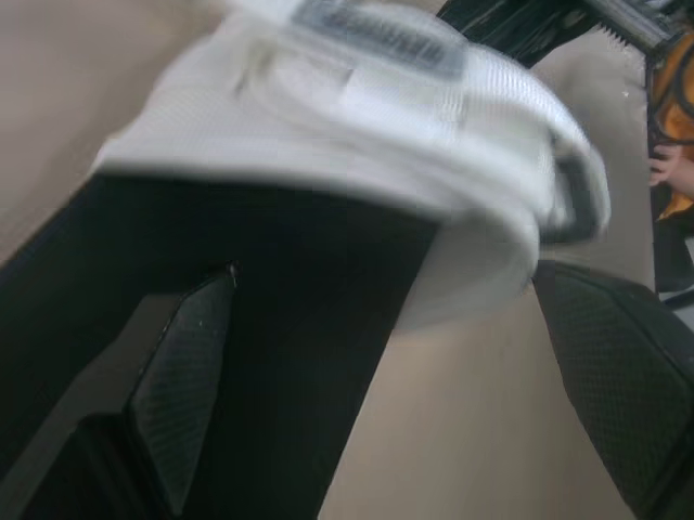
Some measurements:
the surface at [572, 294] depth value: 8.4 centimetres
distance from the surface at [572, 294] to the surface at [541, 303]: 1.2 centimetres
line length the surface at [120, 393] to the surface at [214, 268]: 4.7 centimetres
